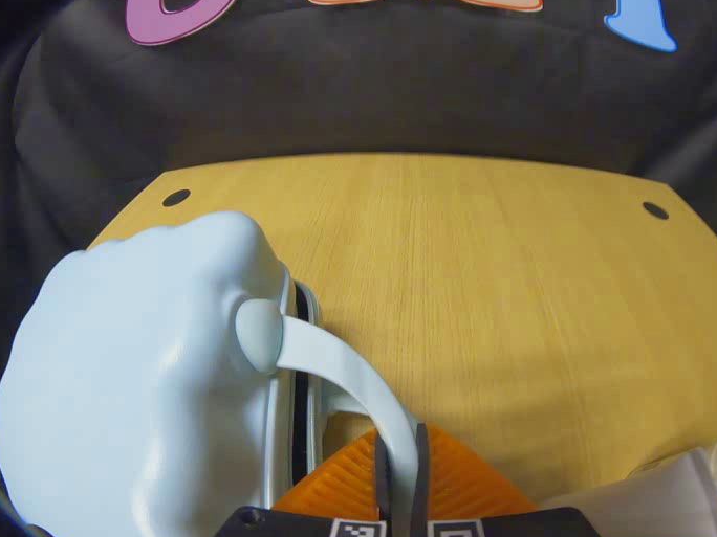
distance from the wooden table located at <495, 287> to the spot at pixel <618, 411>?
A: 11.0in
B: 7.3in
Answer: B
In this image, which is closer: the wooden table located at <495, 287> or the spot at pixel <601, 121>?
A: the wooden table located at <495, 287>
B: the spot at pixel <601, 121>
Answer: A
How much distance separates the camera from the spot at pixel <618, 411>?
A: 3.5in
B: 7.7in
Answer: B
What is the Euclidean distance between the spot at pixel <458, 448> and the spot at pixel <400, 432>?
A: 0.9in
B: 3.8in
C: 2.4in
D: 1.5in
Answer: A
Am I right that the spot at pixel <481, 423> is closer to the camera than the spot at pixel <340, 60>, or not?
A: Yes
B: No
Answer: A
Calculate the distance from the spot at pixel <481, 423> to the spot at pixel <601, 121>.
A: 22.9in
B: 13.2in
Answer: A
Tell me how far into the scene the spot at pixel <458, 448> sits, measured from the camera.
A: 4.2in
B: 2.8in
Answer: A
